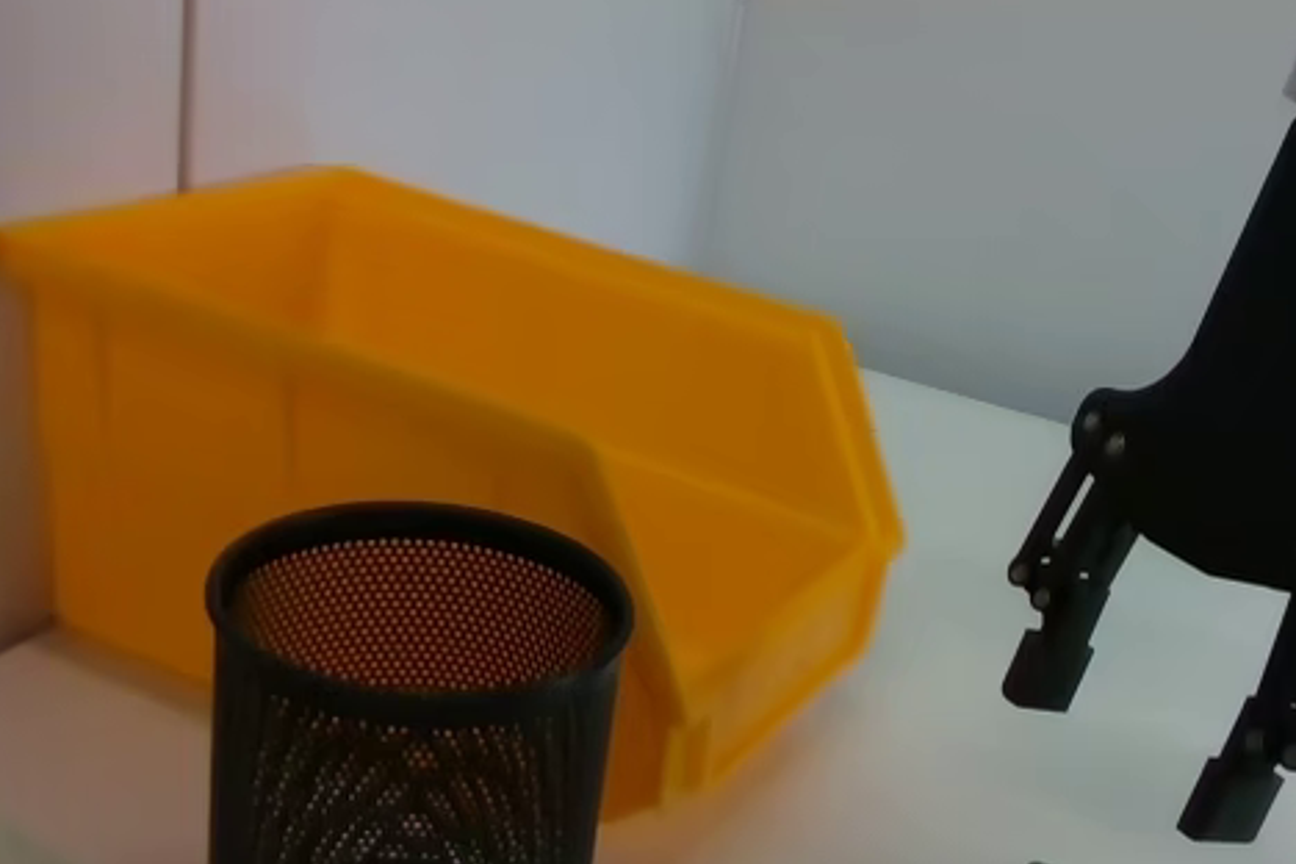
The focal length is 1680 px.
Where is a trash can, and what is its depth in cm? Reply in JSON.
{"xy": [414, 654], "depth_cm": 38.0}
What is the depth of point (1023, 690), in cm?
39.6
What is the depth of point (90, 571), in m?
0.475
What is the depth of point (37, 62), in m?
0.430
